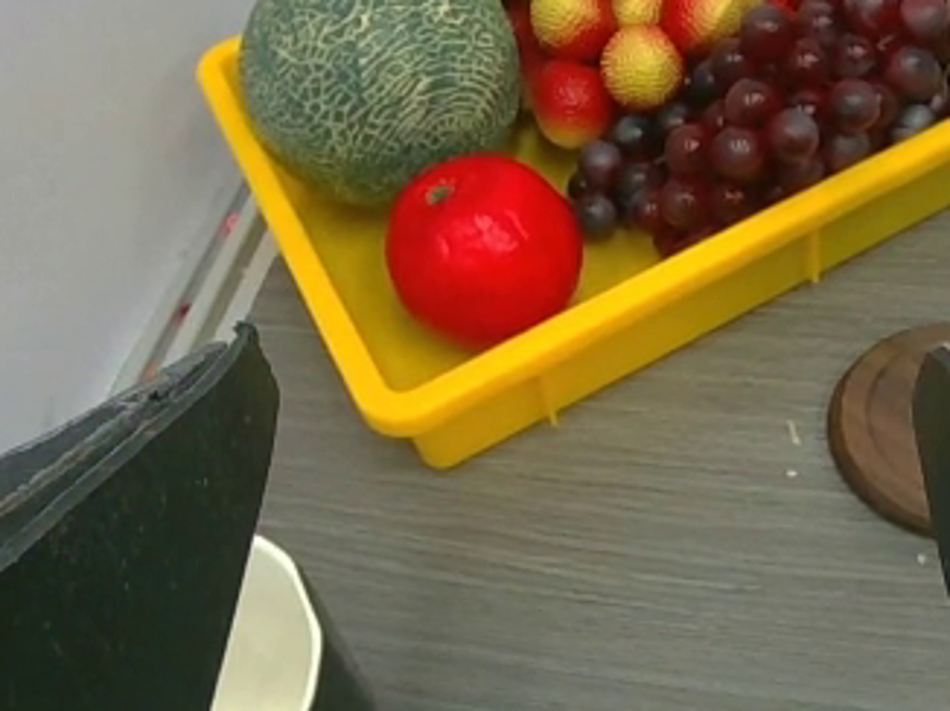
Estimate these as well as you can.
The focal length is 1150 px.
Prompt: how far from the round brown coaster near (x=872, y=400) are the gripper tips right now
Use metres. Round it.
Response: Approximately 0.30 metres.

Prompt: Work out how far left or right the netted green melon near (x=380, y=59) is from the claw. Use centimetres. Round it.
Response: 9 centimetres left, approximately.

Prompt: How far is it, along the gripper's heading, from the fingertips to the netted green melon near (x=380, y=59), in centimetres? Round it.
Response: 26 centimetres.

